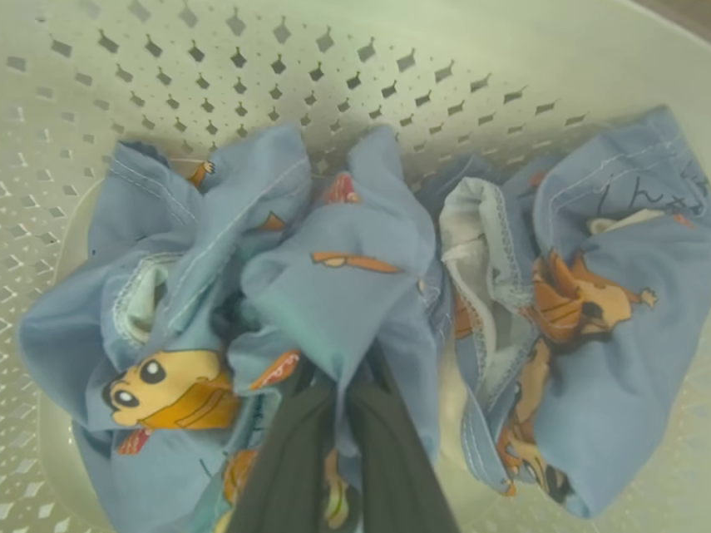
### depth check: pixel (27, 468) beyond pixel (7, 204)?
yes

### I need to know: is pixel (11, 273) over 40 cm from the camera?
no

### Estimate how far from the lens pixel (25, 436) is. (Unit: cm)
18.2

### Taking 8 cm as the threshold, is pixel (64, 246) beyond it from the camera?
yes

